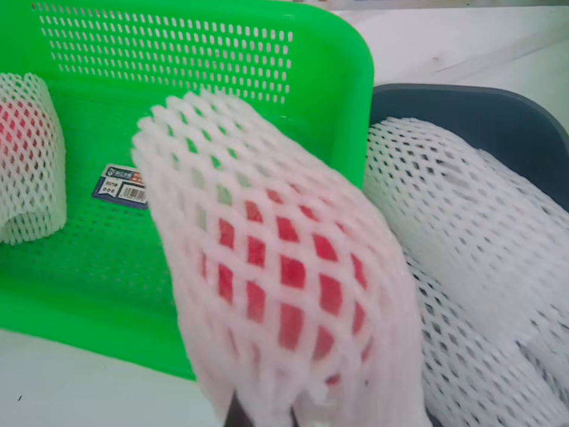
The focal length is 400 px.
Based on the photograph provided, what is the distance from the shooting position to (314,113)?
0.351 m

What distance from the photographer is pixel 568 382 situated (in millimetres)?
221

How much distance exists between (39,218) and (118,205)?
0.198ft

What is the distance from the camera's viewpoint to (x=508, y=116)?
312mm

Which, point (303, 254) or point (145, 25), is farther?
point (145, 25)

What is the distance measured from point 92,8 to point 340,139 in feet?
0.811

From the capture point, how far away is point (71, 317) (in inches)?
8.11

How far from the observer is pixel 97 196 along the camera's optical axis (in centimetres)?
34.0

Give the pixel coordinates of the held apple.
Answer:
(276, 260)

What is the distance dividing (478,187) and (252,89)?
0.215 metres

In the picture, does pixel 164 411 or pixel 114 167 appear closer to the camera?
pixel 164 411

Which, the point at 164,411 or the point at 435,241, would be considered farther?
the point at 164,411

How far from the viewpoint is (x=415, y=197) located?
234 mm

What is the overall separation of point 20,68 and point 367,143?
345 mm

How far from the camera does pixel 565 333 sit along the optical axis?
0.710ft

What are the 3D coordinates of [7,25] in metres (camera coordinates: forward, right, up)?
(0.345, -0.257, 0.163)

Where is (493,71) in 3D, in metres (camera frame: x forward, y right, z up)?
(0.404, 0.207, 0.134)

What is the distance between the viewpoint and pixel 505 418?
20.4 cm
